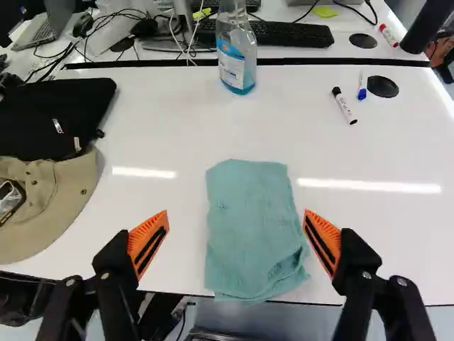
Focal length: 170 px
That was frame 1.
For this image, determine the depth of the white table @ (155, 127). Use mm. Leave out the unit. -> 426
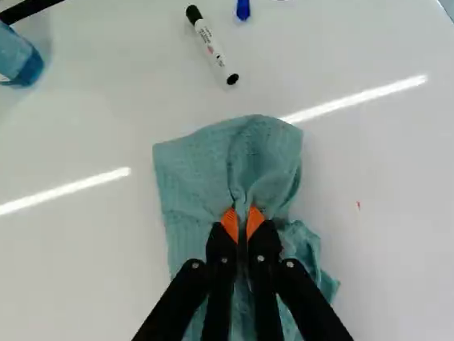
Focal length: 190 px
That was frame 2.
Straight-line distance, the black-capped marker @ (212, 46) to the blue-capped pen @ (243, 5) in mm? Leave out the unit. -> 71
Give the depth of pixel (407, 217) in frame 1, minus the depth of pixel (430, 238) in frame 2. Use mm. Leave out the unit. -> 130
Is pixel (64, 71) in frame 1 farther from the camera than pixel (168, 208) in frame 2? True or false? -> True
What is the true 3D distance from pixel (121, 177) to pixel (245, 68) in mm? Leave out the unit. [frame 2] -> 202
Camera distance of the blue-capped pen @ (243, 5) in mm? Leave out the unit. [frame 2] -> 251
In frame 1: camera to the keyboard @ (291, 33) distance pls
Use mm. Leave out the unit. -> 527
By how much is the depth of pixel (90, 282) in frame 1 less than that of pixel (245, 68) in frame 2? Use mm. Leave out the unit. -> 144
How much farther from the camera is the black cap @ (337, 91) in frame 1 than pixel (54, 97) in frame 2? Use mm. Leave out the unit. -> 169
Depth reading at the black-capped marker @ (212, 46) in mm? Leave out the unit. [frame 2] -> 242
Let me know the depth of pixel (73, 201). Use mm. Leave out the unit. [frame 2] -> 234
